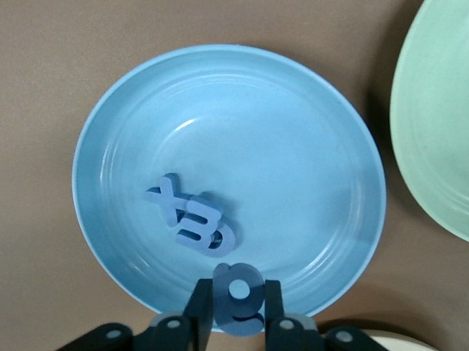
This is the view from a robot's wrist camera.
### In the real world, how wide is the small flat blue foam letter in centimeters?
2.2cm

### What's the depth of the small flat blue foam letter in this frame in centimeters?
14.8cm

